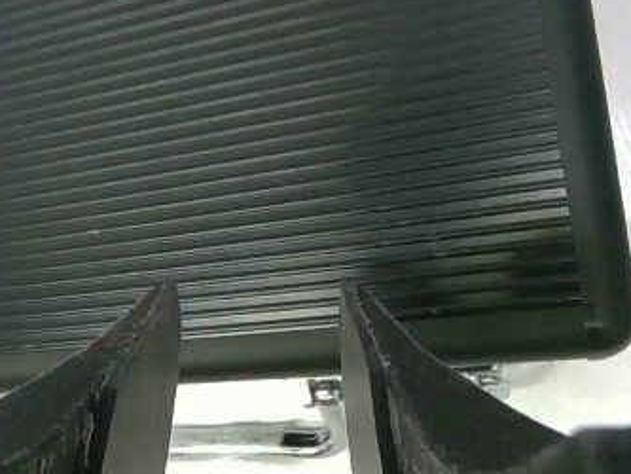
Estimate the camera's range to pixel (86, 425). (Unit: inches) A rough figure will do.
3in.

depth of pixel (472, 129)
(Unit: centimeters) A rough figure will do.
21cm.

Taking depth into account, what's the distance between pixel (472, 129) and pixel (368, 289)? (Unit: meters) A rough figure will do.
0.05m.

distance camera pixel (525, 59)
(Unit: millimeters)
204mm.

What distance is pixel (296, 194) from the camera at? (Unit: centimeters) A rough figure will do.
22cm.

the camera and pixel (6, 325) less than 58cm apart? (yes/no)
Yes.

